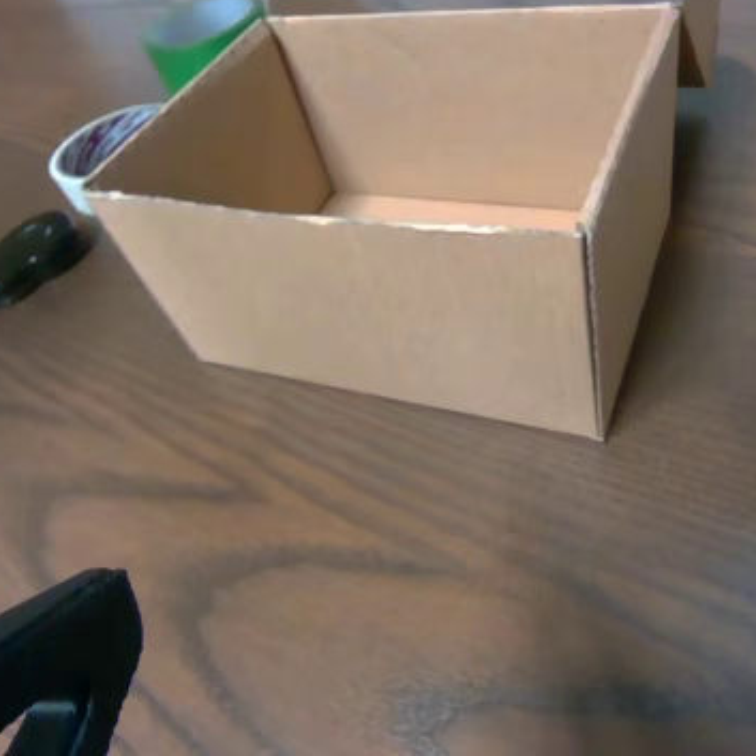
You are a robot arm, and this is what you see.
What is the fingertip distance to the box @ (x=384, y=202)? -> 0.311 m
